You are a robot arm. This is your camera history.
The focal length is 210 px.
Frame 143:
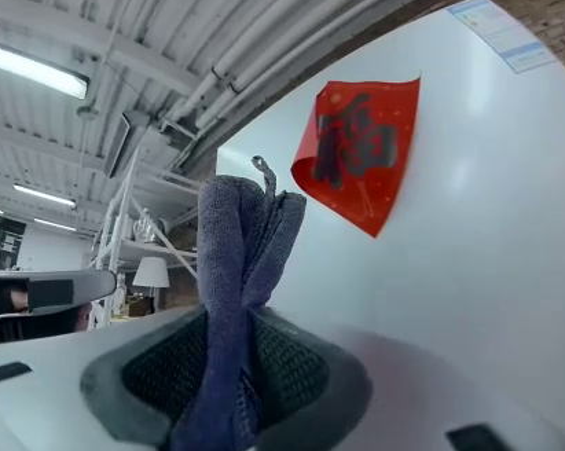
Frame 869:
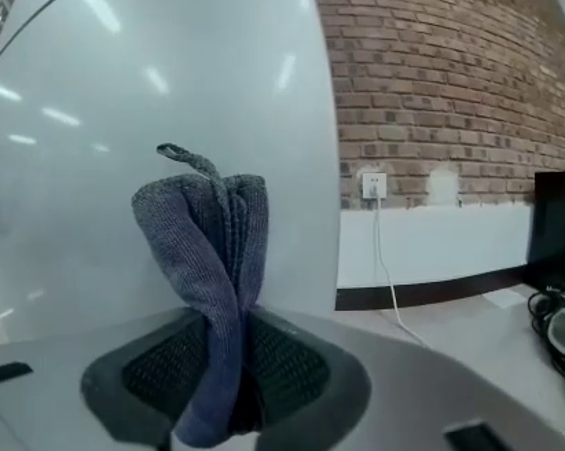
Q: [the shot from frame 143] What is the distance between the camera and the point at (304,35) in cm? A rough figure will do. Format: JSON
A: {"result_cm": 92}
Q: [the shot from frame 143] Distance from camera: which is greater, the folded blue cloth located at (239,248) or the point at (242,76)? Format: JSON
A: {"result": "point at (242,76)"}
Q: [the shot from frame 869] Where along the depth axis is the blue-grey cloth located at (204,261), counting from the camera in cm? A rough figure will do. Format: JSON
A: {"result_cm": 9}
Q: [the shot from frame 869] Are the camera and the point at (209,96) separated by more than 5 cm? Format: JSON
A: {"result": true}
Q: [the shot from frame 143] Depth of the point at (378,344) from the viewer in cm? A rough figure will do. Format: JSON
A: {"result_cm": 17}
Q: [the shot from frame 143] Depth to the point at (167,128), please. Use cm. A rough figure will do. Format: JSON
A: {"result_cm": 152}
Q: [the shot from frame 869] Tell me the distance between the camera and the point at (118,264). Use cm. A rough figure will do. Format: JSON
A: {"result_cm": 12}
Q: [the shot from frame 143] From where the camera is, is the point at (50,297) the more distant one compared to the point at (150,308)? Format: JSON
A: {"result": false}
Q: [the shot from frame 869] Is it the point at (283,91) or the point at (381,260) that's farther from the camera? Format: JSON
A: {"result": "point at (381,260)"}
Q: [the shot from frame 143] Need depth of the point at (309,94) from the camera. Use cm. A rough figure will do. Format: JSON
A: {"result_cm": 27}
